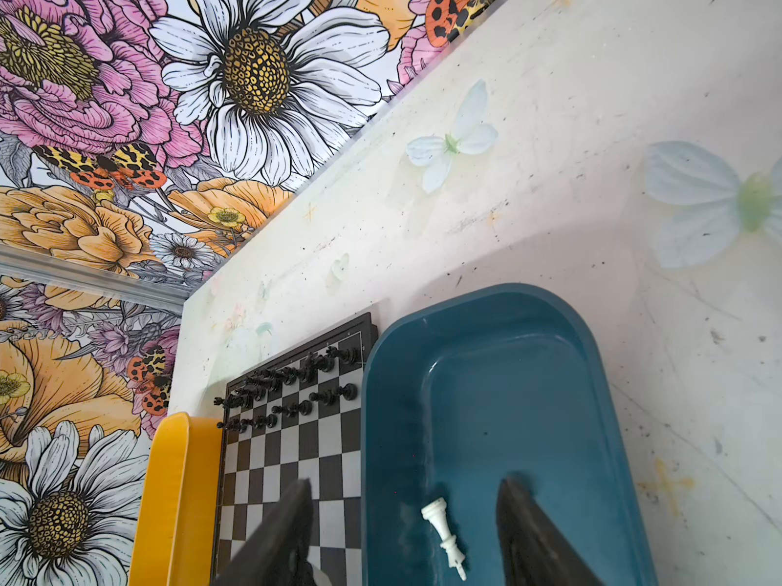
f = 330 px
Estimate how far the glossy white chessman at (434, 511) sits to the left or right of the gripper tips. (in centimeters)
Close to 2.5 cm right.
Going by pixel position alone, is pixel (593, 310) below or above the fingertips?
In the 2D image, pixel (593, 310) is above the fingertips.
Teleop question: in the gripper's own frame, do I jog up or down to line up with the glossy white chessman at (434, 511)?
It's down.
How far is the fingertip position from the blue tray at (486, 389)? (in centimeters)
17.5 cm away.
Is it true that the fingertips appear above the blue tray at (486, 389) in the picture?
No.
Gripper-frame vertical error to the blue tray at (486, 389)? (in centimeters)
You'd move 7.9 cm down.
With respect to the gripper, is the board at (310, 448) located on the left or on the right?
Left!
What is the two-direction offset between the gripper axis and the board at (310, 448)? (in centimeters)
Shift 9.6 cm left and 19.4 cm down.
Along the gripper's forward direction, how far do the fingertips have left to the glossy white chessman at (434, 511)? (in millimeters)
Around 94 mm to go.
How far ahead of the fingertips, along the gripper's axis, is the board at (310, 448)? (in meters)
Looks like 0.192 m.
